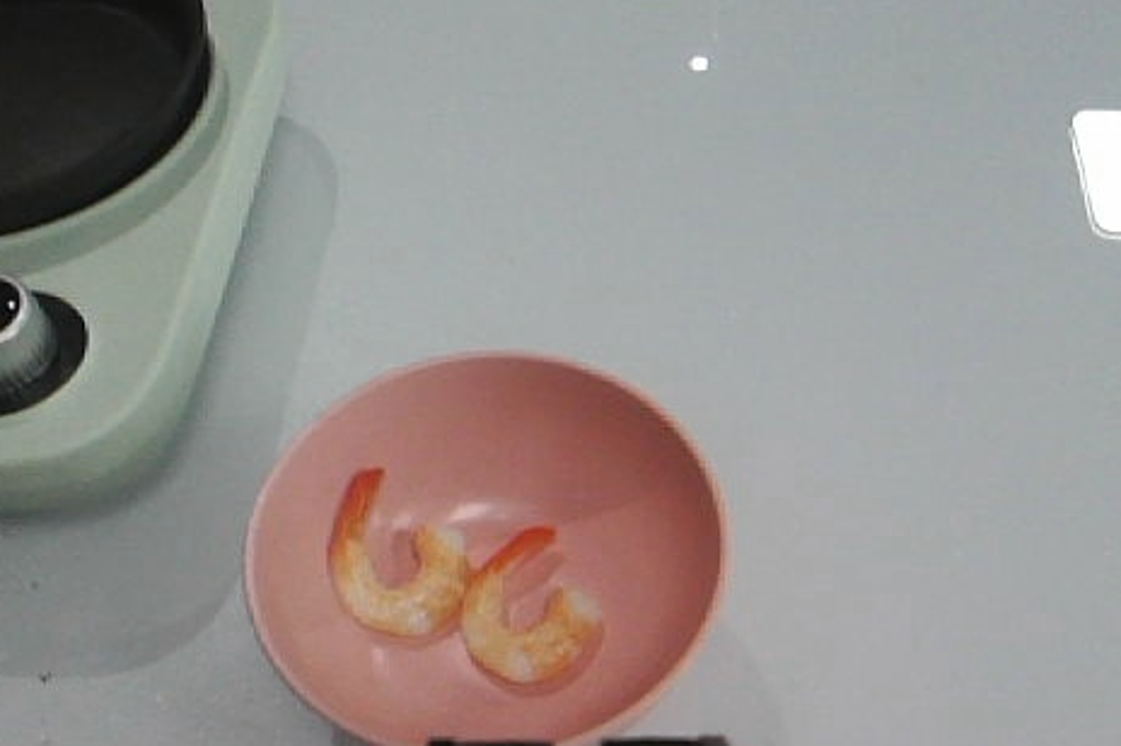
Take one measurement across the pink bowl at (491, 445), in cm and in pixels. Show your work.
Real span ≈ 13.3 cm
Edges: (246, 560), (724, 545)
Span in the image = √((724 − 246)² + (560 − 545)²) = 478 px
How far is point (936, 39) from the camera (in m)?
0.538
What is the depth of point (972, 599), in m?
0.384
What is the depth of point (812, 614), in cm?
38.3
